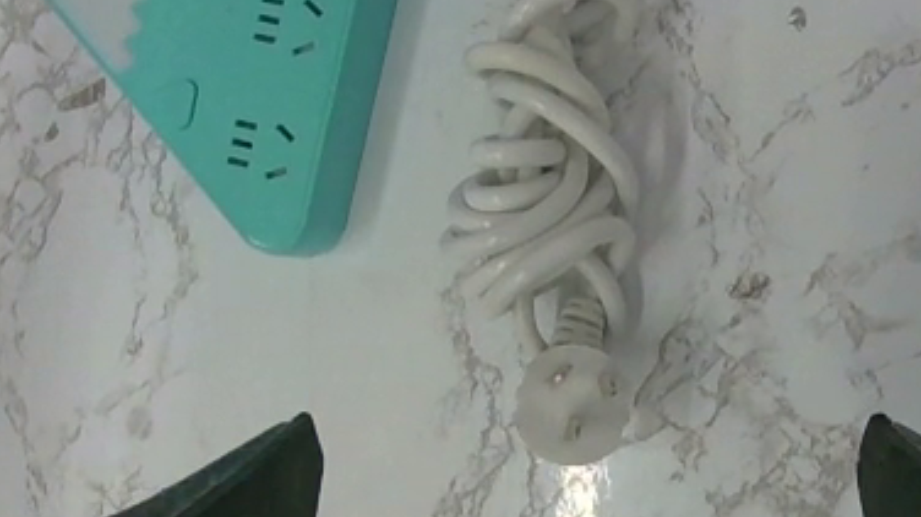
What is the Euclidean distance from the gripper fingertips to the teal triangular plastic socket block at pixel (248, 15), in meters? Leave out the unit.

0.23

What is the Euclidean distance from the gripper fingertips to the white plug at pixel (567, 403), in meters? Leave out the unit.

0.12

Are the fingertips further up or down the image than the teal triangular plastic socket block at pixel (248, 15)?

down

